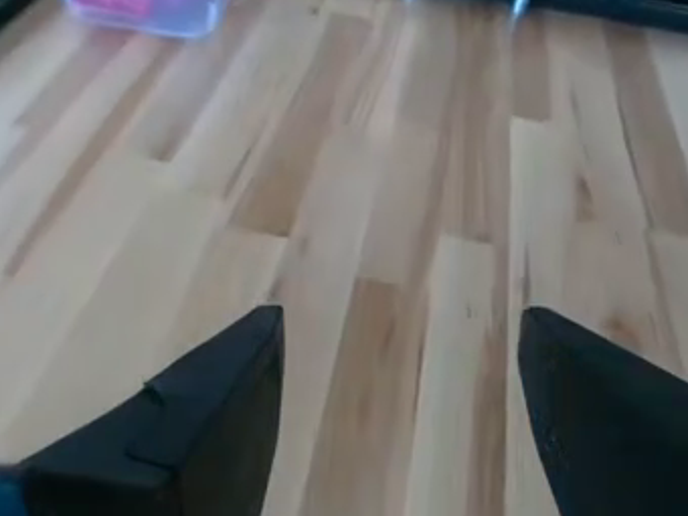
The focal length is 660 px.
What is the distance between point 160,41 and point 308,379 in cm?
33.4

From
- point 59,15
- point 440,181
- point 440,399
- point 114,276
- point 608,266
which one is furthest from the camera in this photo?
point 59,15

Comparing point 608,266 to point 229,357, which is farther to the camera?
point 608,266

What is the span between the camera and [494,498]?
0.297 meters

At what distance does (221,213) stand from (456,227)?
146 mm

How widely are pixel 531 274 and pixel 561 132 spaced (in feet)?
0.516

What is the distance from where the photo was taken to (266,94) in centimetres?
48.9

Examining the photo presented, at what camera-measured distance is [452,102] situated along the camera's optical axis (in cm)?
50.7

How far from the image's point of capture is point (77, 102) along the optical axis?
0.461m

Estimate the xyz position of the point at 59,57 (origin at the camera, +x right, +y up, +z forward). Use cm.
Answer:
(-21.7, 15.4, 49.6)

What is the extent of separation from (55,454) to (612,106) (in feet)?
1.783

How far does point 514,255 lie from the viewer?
0.399 metres

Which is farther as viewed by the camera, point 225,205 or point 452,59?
point 452,59

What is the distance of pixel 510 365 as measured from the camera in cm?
34.6

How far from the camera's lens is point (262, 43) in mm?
539

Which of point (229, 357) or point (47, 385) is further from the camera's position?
point (47, 385)

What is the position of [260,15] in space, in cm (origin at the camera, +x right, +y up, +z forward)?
(-7.4, 21.5, 57.0)

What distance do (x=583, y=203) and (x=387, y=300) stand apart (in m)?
0.167

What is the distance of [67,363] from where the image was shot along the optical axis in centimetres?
32.2

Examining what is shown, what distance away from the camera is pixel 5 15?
0.520 m

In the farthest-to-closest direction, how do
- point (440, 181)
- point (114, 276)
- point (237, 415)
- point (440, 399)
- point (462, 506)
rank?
point (440, 181) → point (114, 276) → point (440, 399) → point (462, 506) → point (237, 415)

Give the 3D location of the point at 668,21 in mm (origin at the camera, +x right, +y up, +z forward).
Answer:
(318, 232, 623)

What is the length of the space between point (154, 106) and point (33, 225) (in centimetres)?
13.3
